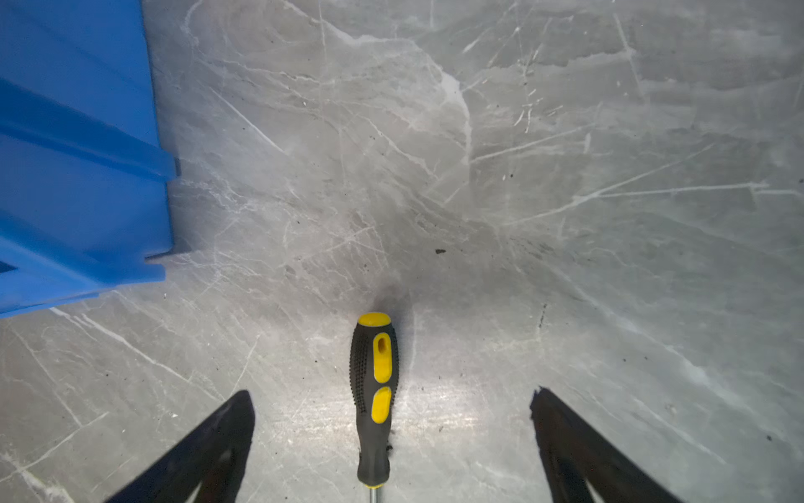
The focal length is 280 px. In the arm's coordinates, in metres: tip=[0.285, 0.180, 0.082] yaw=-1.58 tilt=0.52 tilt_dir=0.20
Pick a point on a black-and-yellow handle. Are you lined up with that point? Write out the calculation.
Black-and-yellow handle: at (375, 353)
Spot straight below the gripper: (405, 342)
Offset right in the picture ≈ -0.013 m
Offset up in the picture ≈ 0.002 m
Picture right, in the arm's axes = (cos(yaw), sin(yaw)) = (cos(-1.58), sin(-1.58)) = (-0.009, -1.000)
Picture up, in the arm's axes = (-sin(yaw), cos(yaw)) = (1.000, -0.009)
Move = offset right · picture right + offset up · picture up = -0.013 · (-0.009, -1.000) + 0.002 · (1.000, -0.009) = (0.002, 0.013) m
Goal = tip + move = (0.285, 0.180) + (0.002, 0.013) = (0.287, 0.193) m
Length of the move = √(0.002² + 0.013²) = 0.013 m
Lined up (within 0.02 m)? 0.013 < 0.02, so yes
